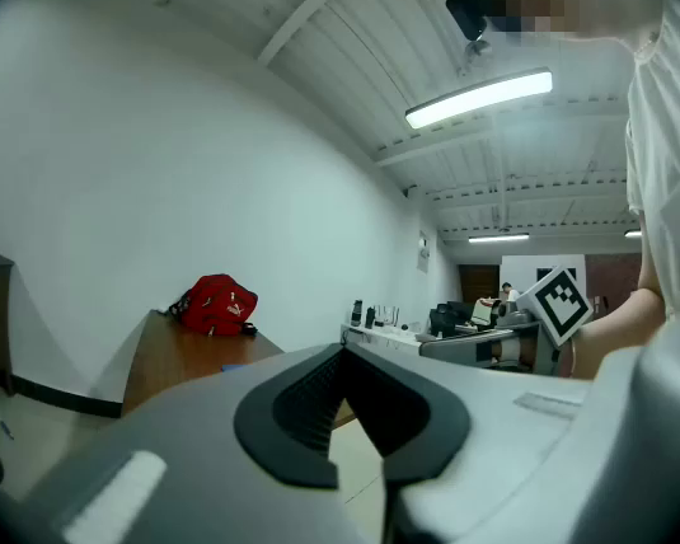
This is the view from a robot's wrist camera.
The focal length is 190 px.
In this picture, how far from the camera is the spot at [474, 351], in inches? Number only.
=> 6.7
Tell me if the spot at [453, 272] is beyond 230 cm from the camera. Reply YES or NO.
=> YES
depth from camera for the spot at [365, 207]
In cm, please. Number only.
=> 207.8
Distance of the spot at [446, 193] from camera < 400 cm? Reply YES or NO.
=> YES
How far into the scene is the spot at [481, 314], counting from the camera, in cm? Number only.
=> 227.1
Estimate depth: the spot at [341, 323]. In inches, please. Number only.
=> 74.1
